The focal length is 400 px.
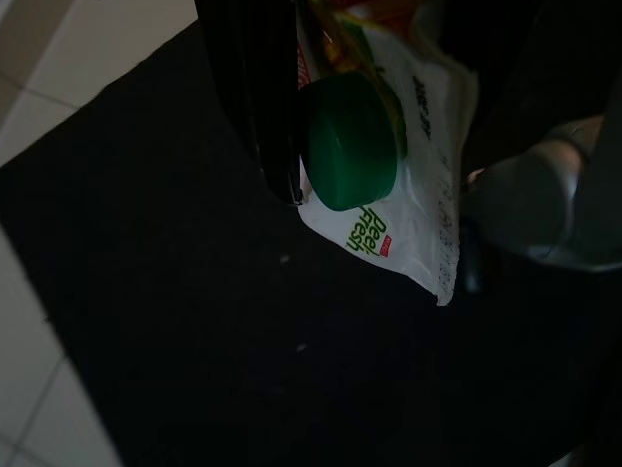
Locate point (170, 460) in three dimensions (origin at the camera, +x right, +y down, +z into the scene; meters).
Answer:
(-0.189, 0.305, 0.529)

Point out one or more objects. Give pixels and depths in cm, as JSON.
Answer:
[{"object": "green-capped pouch", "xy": [381, 166], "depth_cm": 7.6}]

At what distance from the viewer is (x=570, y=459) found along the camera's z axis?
477 mm

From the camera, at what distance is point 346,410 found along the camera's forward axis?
51.6 cm

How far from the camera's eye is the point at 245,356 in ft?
1.785

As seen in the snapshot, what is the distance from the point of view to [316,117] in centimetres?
7.6

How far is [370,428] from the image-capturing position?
50.8cm

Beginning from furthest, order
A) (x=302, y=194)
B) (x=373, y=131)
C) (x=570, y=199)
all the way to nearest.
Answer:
(x=570, y=199) > (x=302, y=194) > (x=373, y=131)

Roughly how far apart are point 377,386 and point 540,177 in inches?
13.66

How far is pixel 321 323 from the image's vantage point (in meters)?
0.541

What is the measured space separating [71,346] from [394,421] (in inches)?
18.65

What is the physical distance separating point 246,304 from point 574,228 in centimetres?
41.6

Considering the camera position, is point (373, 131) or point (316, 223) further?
point (316, 223)

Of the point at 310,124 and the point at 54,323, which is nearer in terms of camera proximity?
the point at 310,124

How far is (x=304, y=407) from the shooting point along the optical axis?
522 mm

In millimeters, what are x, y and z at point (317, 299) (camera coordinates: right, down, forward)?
(9, 90, 548)

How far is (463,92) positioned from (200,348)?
551mm

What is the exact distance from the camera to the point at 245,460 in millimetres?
517
